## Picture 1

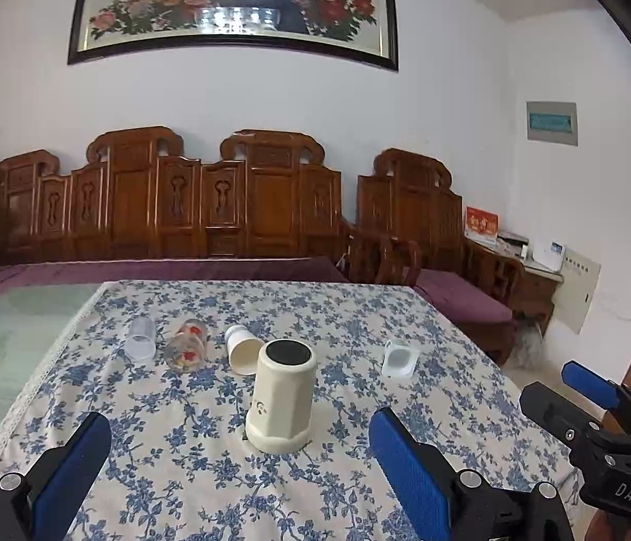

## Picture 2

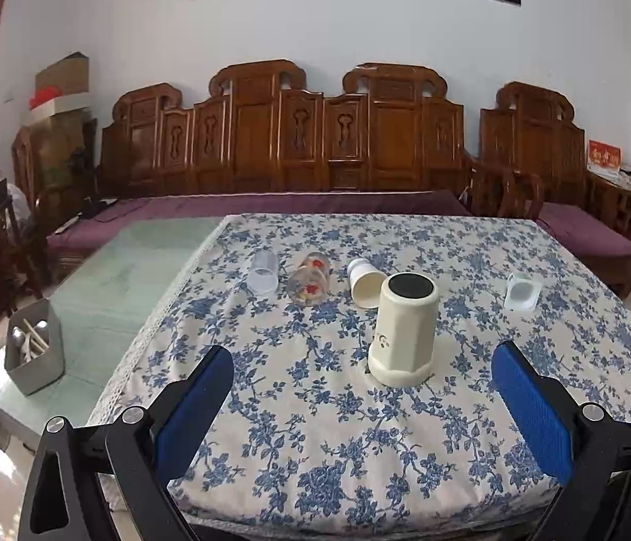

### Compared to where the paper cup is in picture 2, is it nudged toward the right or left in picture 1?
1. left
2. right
1

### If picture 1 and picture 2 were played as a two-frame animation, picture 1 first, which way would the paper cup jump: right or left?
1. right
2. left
1

